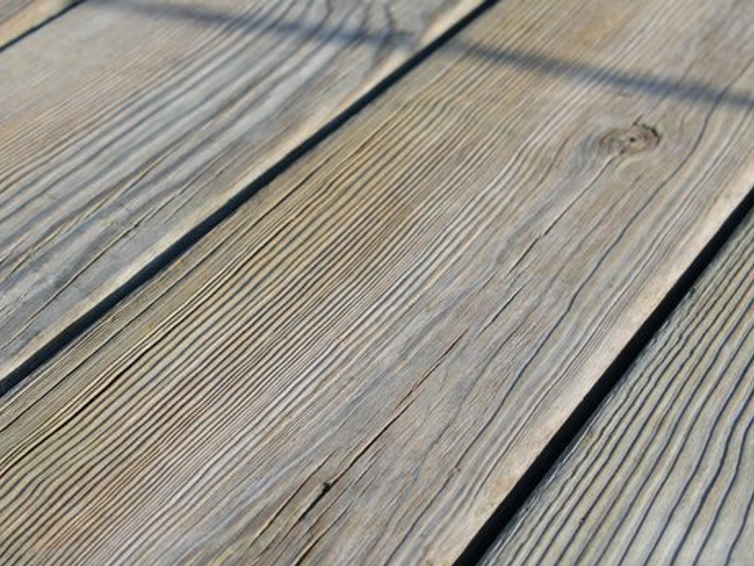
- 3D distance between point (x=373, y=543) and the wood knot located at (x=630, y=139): 19.8 cm
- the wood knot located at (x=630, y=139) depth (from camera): 69.1 cm
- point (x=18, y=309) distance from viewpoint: 63.6 cm
